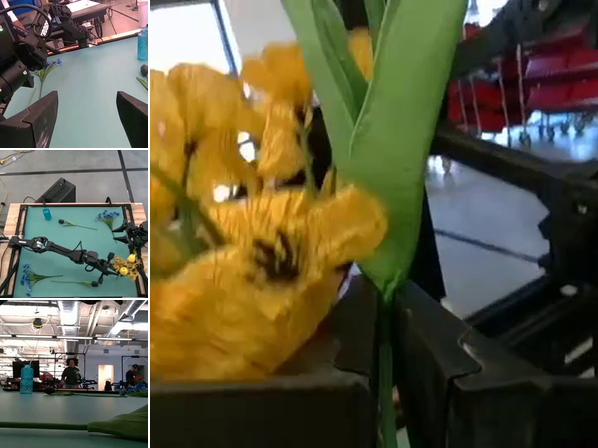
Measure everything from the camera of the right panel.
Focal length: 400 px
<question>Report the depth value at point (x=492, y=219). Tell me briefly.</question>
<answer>2.89m or so.</answer>
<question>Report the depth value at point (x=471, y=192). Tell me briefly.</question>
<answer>3.56m or so.</answer>
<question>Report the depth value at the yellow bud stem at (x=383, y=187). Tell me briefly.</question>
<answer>0.10m or so.</answer>
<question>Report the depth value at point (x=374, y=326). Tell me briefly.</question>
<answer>0.08m or so.</answer>
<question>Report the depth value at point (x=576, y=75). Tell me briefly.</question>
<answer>3.73m or so.</answer>
